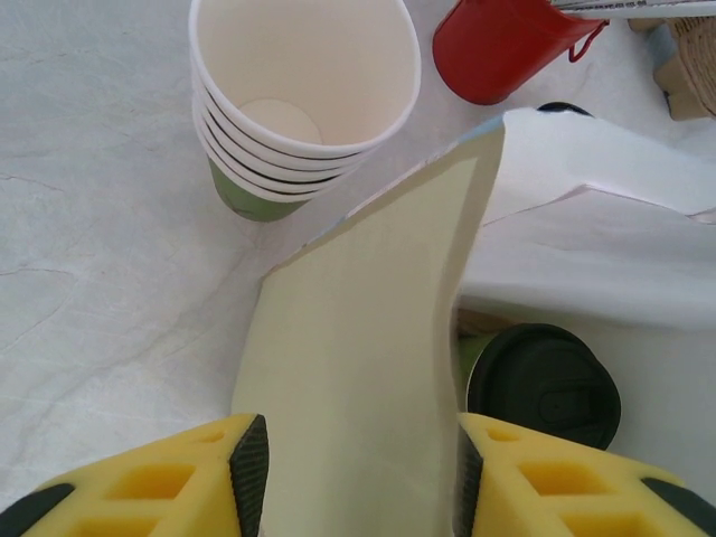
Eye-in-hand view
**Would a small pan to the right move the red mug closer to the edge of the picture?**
no

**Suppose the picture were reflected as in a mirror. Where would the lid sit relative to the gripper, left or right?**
left

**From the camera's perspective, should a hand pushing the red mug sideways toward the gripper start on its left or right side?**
right

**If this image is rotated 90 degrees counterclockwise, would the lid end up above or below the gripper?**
above

